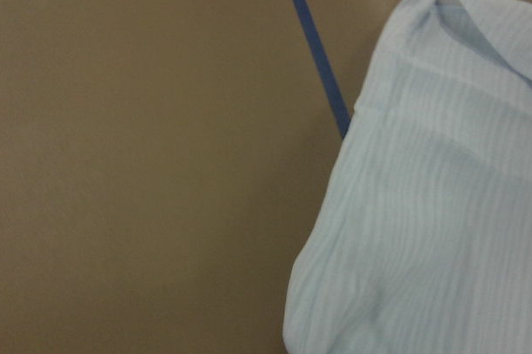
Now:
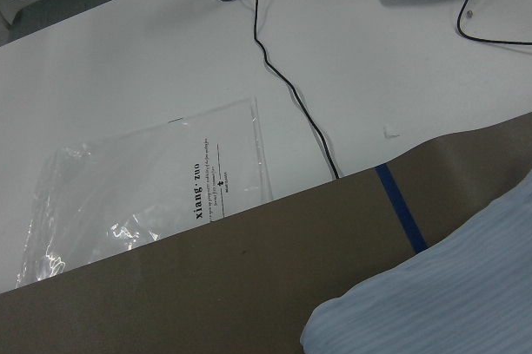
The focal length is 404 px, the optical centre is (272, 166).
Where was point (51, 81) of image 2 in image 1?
out of view
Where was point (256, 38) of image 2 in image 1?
out of view
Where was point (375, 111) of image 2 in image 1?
out of view
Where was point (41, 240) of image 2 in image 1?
out of view
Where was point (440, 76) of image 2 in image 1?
out of view
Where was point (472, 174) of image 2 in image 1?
out of view
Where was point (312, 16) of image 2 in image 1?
out of view
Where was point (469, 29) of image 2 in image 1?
out of view
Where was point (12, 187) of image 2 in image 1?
out of view
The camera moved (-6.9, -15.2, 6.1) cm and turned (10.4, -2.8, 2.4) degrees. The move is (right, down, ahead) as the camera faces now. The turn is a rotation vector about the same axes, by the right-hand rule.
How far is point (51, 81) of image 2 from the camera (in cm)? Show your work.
Match in image 1: out of view, so can't triangulate
Depth ≈ 76.1 cm
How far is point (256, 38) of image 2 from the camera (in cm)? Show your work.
Match in image 1: out of view, so can't triangulate
Depth ≈ 66.5 cm
